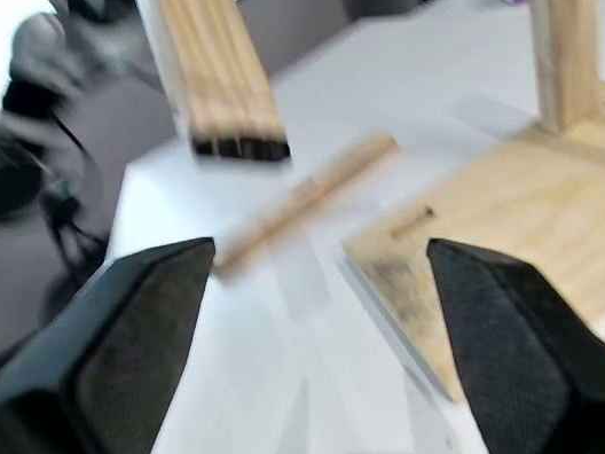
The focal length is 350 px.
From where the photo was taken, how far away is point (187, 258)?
8.4 cm

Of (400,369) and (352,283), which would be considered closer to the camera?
(400,369)

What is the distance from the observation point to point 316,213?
356mm

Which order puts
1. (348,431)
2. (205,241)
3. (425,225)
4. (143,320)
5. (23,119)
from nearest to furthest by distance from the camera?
(143,320) < (205,241) < (348,431) < (425,225) < (23,119)

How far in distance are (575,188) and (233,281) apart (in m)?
0.28

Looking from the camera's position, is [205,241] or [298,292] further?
[298,292]

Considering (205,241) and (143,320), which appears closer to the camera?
(143,320)

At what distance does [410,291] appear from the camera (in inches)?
8.09

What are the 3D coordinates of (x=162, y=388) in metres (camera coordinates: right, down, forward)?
(-0.029, 0.033, 0.072)

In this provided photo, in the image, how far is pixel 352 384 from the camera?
0.21m

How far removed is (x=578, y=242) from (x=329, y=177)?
0.748 feet

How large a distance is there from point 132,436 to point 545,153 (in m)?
0.28

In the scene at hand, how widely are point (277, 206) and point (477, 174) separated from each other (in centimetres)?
19.0

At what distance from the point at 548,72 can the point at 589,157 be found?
0.06m

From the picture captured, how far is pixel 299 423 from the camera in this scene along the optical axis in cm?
20.5

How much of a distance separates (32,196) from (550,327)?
0.40m

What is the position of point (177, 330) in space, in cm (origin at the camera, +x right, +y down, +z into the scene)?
(-2.8, 2.3, 7.8)

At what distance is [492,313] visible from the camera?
67mm

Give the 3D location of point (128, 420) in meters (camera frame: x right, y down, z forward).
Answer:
(-0.030, 0.034, 0.061)

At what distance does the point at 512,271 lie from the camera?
6.9 cm

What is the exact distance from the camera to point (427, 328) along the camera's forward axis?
0.18m

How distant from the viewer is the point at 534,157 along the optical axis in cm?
23.9

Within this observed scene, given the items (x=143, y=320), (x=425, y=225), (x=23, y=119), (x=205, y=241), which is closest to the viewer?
(x=143, y=320)
